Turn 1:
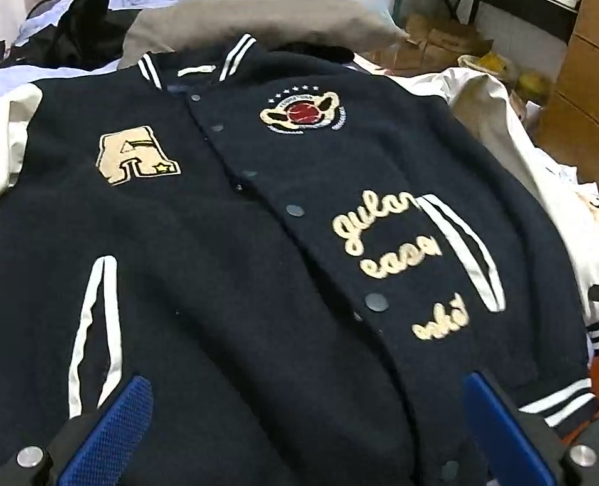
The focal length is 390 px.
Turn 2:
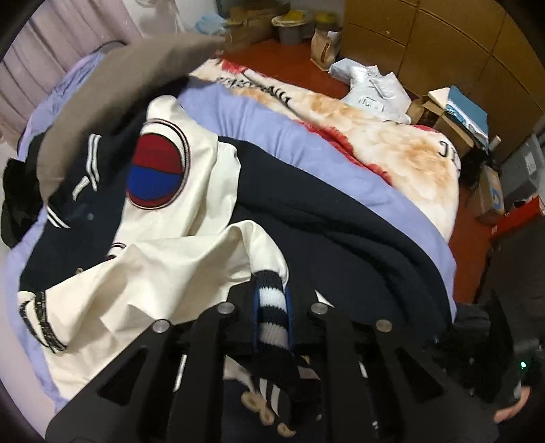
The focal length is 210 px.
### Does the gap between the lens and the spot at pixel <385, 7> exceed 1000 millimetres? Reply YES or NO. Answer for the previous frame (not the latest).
YES

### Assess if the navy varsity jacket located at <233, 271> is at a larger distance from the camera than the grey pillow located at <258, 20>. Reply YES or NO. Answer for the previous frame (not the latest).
NO

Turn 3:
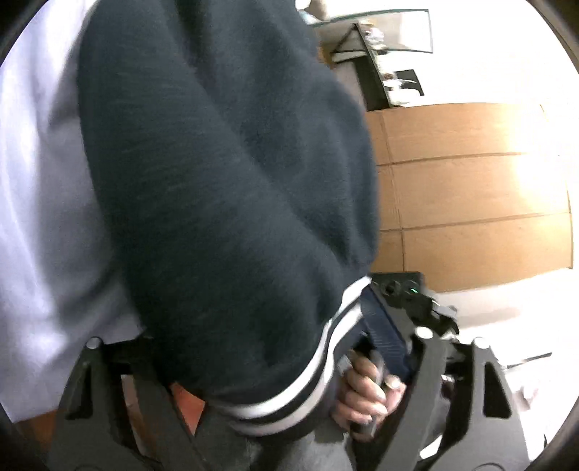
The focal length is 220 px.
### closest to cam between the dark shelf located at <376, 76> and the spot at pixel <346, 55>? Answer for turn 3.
the dark shelf located at <376, 76>

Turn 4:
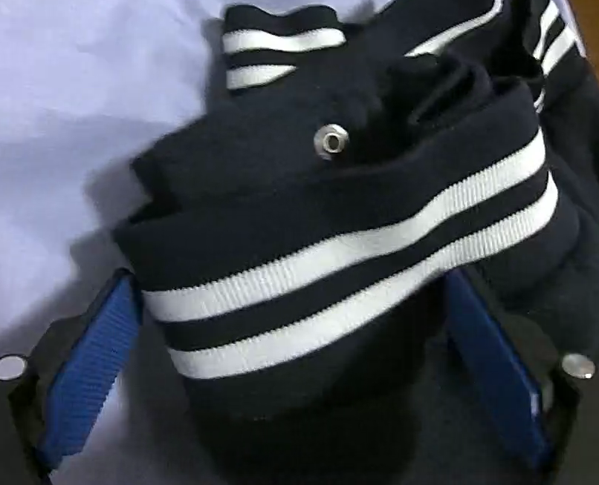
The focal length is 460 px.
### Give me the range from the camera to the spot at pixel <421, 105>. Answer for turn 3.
~1062 millimetres

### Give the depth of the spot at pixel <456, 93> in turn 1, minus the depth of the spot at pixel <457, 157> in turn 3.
-554 millimetres

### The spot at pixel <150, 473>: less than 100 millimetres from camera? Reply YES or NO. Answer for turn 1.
NO

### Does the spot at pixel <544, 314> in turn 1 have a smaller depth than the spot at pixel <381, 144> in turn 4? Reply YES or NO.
NO

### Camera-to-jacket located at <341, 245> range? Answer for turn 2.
~189 millimetres

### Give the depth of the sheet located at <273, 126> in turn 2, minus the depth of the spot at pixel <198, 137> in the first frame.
-204 millimetres

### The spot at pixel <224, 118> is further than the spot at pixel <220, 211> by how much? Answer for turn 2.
~61 millimetres

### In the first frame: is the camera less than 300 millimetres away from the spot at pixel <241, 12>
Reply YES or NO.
NO

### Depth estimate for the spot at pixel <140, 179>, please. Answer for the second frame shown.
~222 millimetres

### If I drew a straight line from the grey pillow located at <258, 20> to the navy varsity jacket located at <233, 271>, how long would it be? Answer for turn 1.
~509 millimetres

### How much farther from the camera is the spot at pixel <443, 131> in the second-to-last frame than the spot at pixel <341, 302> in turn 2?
850 millimetres

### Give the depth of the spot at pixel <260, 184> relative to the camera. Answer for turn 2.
~225 millimetres

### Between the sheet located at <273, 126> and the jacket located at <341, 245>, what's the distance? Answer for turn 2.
~182 millimetres

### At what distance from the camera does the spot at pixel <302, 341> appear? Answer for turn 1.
~218 millimetres

